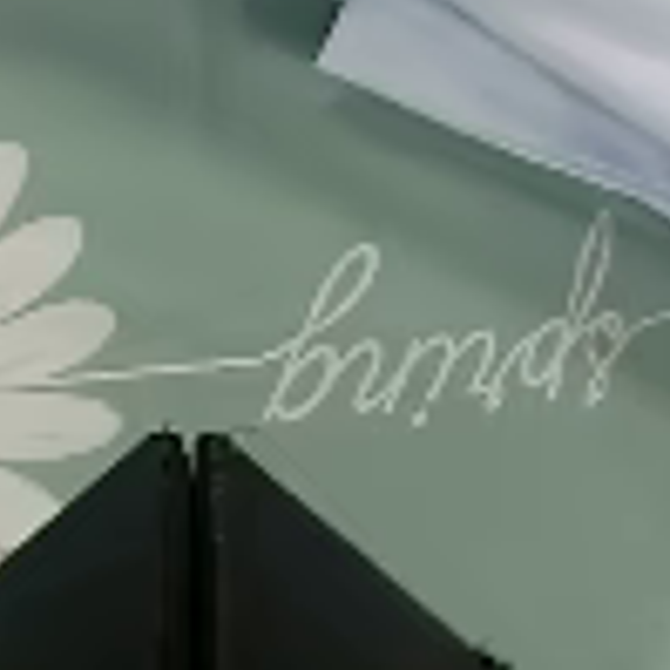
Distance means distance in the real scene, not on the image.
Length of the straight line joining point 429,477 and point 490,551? 2.5 centimetres.
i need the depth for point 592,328 38.8 centimetres.
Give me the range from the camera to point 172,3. 32.9 centimetres.
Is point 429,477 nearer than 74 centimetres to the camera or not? Yes.
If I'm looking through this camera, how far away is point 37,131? 31.8 centimetres.
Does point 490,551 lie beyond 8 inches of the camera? Yes.
